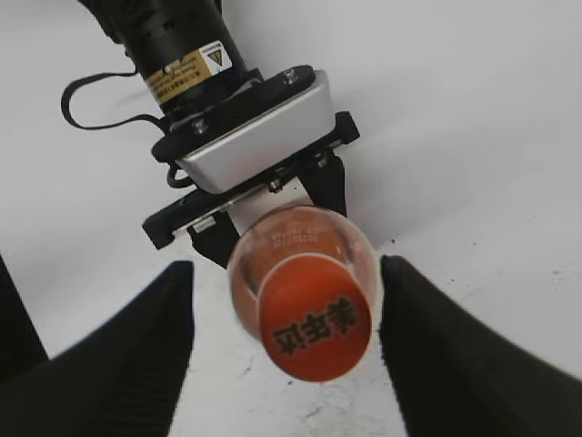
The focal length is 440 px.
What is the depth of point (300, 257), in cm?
12.8
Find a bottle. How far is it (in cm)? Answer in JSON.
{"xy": [304, 273], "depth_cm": 11.8}
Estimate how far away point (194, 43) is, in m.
0.237
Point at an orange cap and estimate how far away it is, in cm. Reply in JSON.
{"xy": [314, 309], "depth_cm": 11.5}
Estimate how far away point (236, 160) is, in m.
0.191
